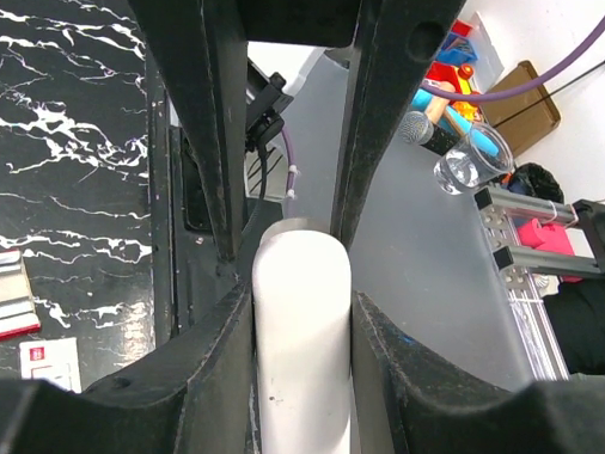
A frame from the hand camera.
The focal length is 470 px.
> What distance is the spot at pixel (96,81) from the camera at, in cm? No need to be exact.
approximately 51 centimeters
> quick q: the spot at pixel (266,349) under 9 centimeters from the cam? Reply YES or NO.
NO
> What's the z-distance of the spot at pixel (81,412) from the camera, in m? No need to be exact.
approximately 0.04 meters
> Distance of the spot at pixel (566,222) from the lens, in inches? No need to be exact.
approximately 35 inches
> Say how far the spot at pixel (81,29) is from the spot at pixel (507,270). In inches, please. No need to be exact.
approximately 26 inches
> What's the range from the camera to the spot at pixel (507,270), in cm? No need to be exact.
approximately 72 centimeters
